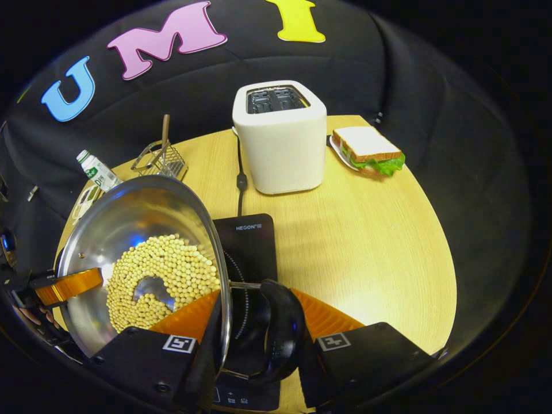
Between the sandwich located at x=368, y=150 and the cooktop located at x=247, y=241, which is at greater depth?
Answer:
sandwich
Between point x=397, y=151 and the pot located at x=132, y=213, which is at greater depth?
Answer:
point x=397, y=151
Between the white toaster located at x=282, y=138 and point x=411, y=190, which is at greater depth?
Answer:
point x=411, y=190
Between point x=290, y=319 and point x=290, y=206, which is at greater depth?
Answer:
point x=290, y=206
